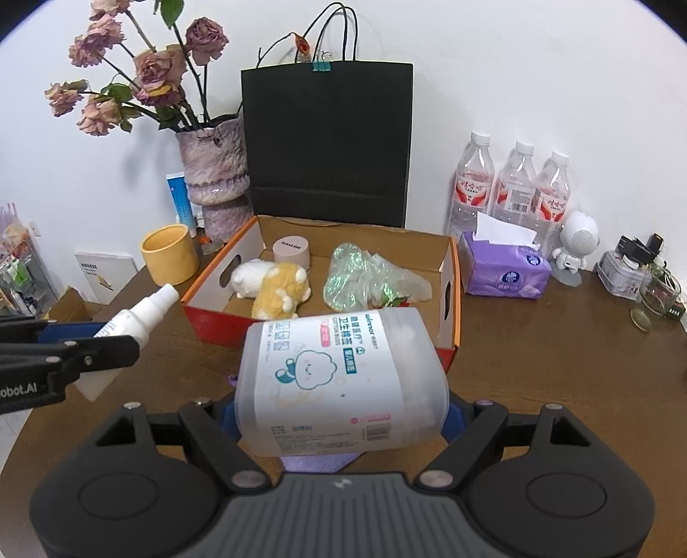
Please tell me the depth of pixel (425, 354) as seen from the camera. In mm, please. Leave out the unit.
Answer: 114
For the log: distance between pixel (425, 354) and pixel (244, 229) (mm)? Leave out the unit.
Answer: 432
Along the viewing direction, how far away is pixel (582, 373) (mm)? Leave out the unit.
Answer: 346
